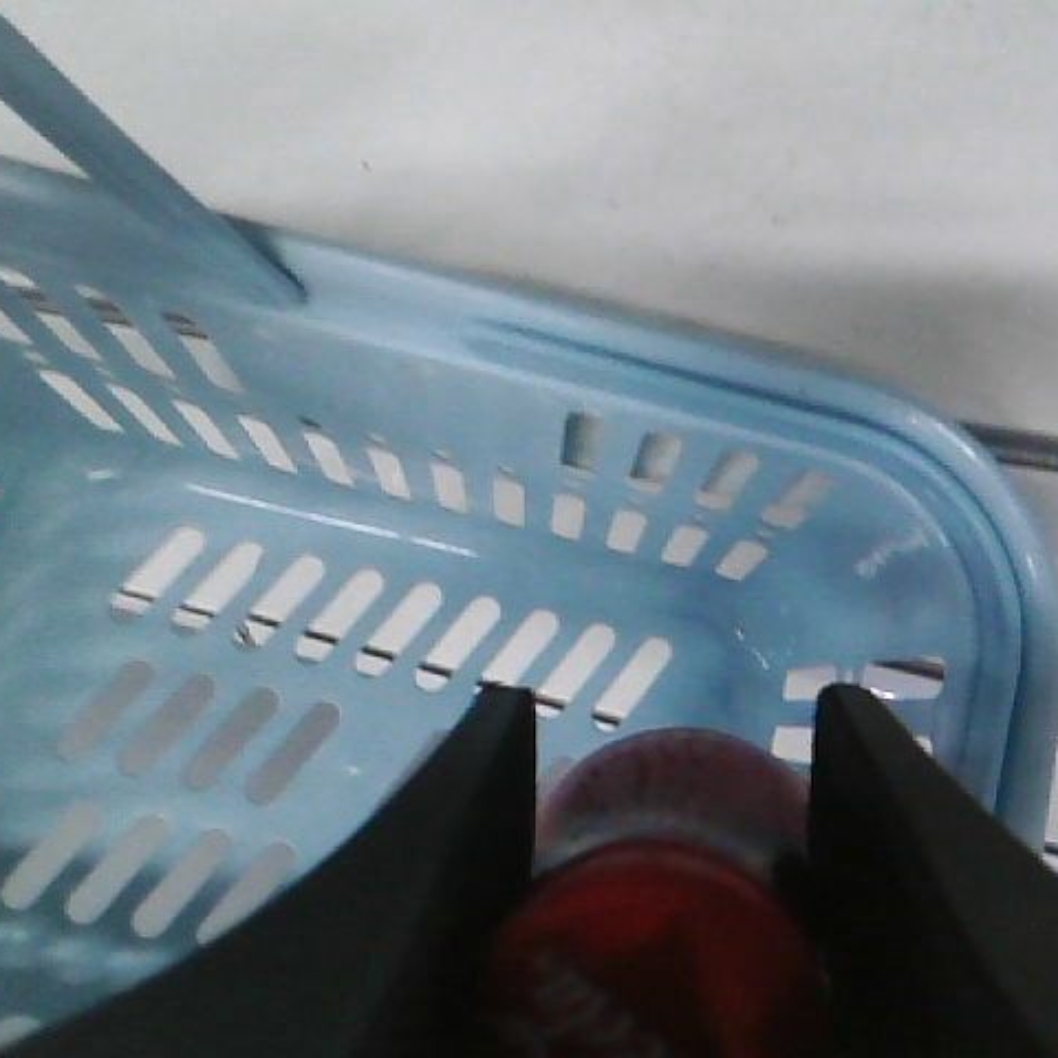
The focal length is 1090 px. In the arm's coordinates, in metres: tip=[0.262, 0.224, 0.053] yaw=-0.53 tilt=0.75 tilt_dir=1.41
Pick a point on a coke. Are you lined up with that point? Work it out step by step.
Coke: at (662, 913)
Going straight down, the gripper lands at: (673, 762)
Gap right in the image ≈ 0.007 m
Gap up in the image ≈ -0.014 m
Image right, in the arm's axes = (cos(yaw), sin(yaw)) = (cos(-0.53), sin(-0.53)) = (0.863, -0.506)
Image up, in the arm's axes = (-sin(yaw), cos(yaw)) = (0.506, 0.863)
Move = gap right * image right + gap up * image up = 0.007 * (0.863, -0.506) + (-0.014) * (0.506, 0.863) = (-0.001, -0.016) m
Goal = tip + move = (0.262, 0.224) + (-0.001, -0.016) = (0.261, 0.208) m
Distance to move = sqrt((-0.001)^2 + (-0.016)^2) = 0.016 m
Lined up (within 0.02 m)? 0.016 < 0.02, so yes
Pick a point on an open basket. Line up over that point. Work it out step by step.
Open basket: at (940, 519)
Going straight down, the gripper lands at: (673, 762)
Gap right in the image ≈ 0.027 m
Gap up in the image ≈ 0.040 m
Image right, in the arm's axes = (cos(yaw), sin(yaw)) = (cos(-0.53), sin(-0.53)) = (0.863, -0.506)
Image up, in the arm's axes = (-sin(yaw), cos(yaw)) = (0.506, 0.863)
Move = gap right * image right + gap up * image up = 0.027 * (0.863, -0.506) + 0.040 * (0.506, 0.863) = (0.044, 0.021) m
Goal = tip + move = (0.262, 0.224) + (0.044, 0.021) = (0.306, 0.245) m
Distance to move = sqrt(0.044^2 + 0.021^2) = 0.049 m
Lined up already (within 0.02 m)? 0.049 >= 0.02, so no
